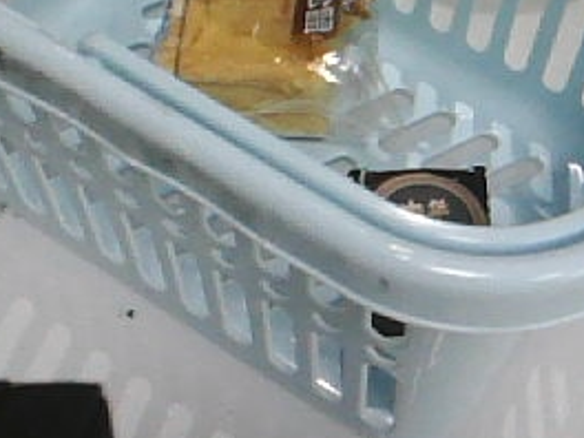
**With pixel 388,337 as zero, what's the depth of pixel 321,71 (cm)?**
11.3 cm

**With pixel 335,262 as zero, what's the depth of pixel 5,144 (cm)?**
15.5 cm

**I'm checking: pixel 82,355 further than 77 cm from the camera? True or false?**
false

**Determine whether pixel 576,67 is located at a distance greater than 90 cm from the camera. True or false?**
false

**Distance of pixel 540,91 from the lens (cm)?**
46.2 cm

**I want to know how far pixel 335,262 is from pixel 540,91. Give it in cm.**
25.3 cm

